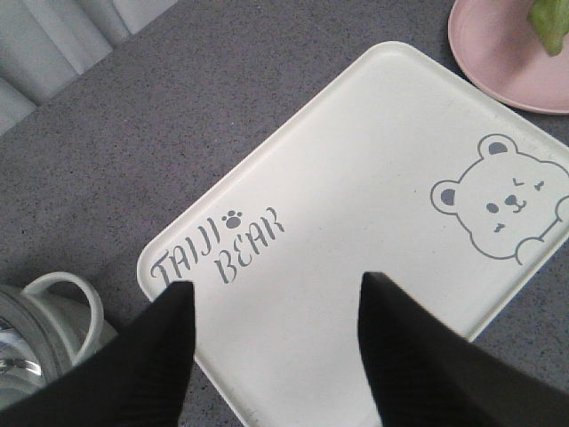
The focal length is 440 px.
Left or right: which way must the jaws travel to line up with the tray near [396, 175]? right
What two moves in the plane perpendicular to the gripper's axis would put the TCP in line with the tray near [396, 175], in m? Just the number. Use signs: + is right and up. [0.124, -0.069]
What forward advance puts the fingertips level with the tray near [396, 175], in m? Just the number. 0.305
